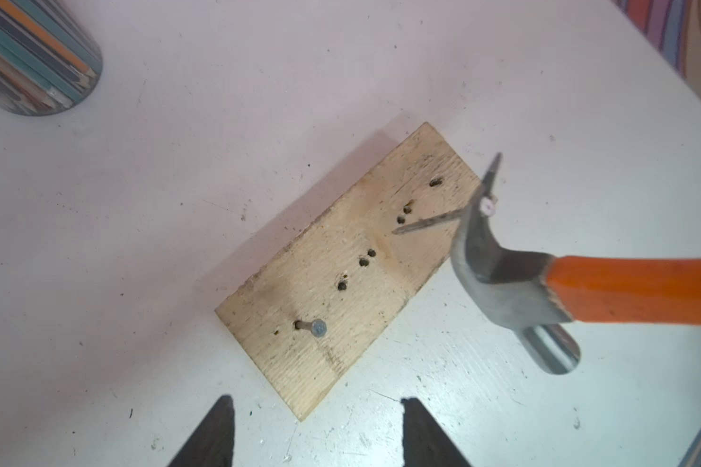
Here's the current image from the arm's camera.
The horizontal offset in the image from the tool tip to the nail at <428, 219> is 80 mm right.
